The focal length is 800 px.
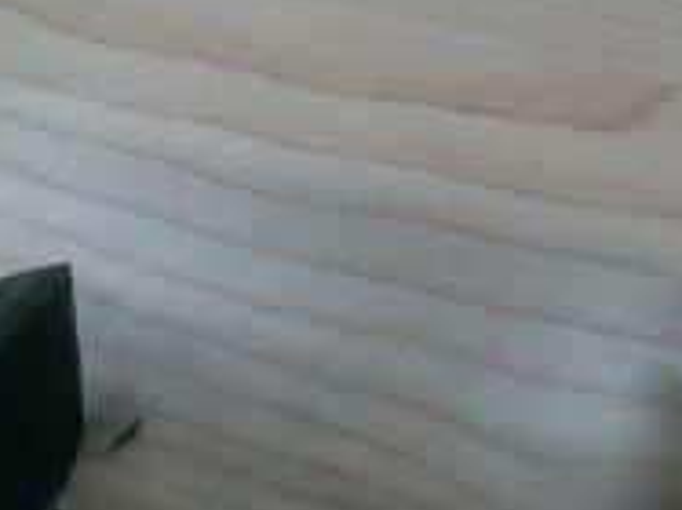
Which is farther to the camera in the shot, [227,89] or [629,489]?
[227,89]

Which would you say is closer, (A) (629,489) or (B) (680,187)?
(A) (629,489)

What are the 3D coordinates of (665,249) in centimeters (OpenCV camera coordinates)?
(4.7, -0.1, 11.5)

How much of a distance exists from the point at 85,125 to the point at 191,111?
0.66 inches

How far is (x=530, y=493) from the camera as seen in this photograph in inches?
3.93

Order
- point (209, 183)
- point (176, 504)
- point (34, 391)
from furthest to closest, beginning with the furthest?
point (209, 183) > point (176, 504) > point (34, 391)

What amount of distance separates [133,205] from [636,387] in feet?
0.25

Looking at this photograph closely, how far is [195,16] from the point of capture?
135 millimetres

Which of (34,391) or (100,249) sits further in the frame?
(100,249)

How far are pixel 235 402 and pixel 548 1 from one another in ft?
0.28

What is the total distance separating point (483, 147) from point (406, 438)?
0.155 ft

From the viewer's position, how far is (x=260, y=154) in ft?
0.40

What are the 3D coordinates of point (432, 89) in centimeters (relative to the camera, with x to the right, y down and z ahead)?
(1.5, -2.7, 12.8)

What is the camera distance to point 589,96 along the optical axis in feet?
0.42

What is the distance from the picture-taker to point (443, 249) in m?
0.12

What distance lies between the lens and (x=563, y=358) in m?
0.11

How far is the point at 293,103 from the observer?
0.417 ft

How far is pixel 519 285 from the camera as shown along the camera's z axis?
11.3 centimetres

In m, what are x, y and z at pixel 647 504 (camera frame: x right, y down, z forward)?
(0.038, 0.031, 0.099)

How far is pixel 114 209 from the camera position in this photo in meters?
0.12

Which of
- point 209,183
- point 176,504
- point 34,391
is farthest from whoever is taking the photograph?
point 209,183

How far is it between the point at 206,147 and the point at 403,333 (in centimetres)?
4.2

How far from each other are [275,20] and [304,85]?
0.01 meters
